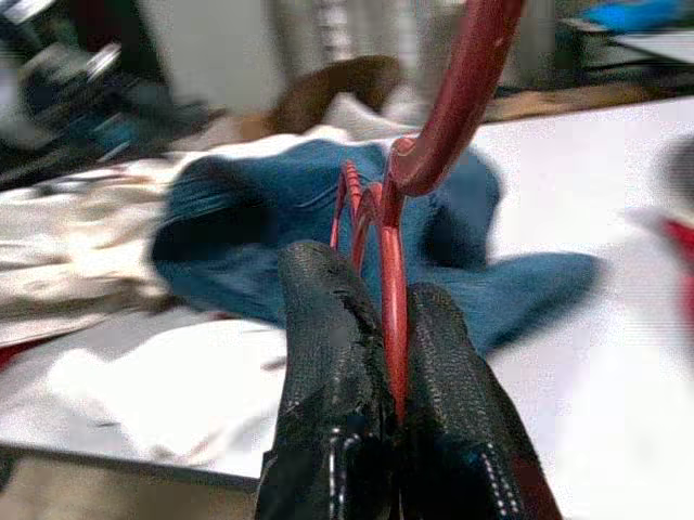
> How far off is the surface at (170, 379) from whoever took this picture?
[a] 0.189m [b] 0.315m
[b]
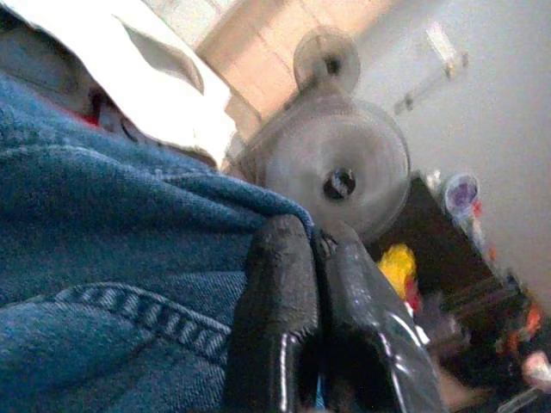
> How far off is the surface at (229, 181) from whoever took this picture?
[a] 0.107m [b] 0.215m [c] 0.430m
[a]
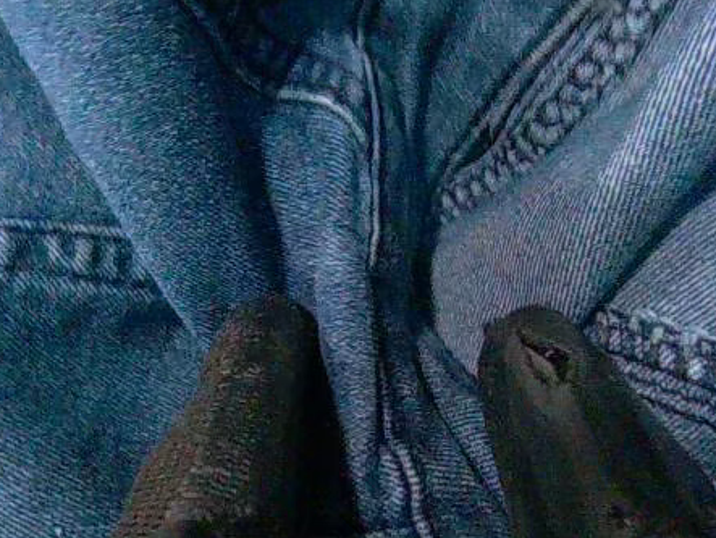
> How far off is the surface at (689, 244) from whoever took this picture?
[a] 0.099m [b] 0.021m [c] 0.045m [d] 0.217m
[a]
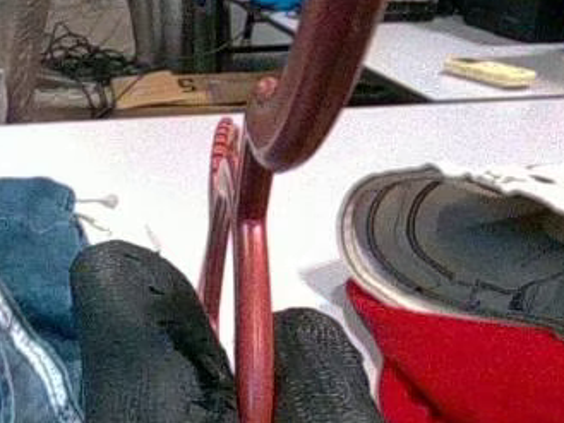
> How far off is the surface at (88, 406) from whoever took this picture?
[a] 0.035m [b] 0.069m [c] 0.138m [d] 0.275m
[b]
